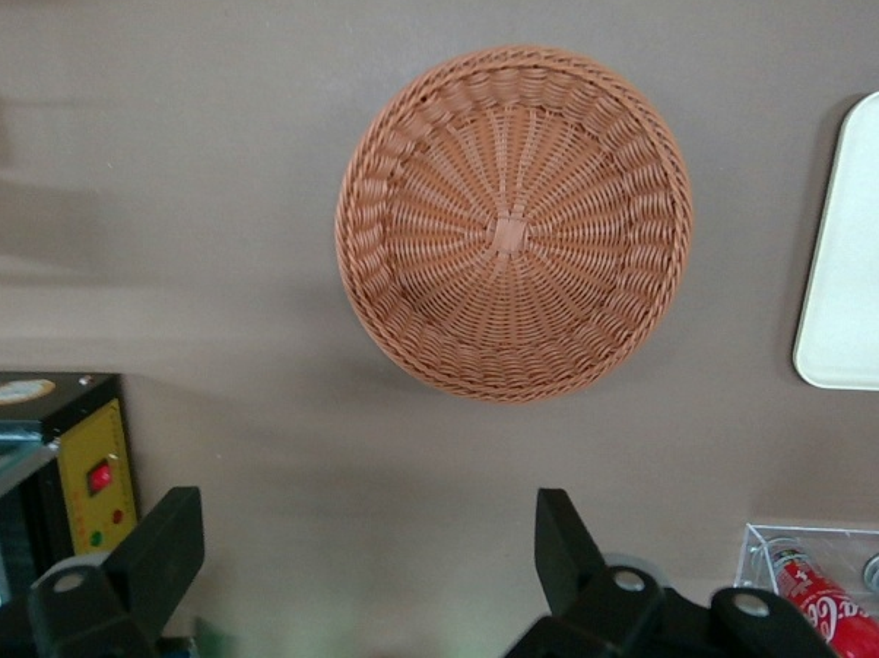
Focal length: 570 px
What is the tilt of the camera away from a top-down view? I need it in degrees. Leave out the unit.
16
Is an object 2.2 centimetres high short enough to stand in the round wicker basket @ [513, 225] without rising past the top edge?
yep
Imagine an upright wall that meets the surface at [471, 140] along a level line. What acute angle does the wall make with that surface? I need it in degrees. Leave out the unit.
89
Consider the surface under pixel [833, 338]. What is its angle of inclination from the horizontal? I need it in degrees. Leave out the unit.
1
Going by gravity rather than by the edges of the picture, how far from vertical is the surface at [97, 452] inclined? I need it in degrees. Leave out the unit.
2
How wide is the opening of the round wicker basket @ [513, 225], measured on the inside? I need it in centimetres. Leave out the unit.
27.6
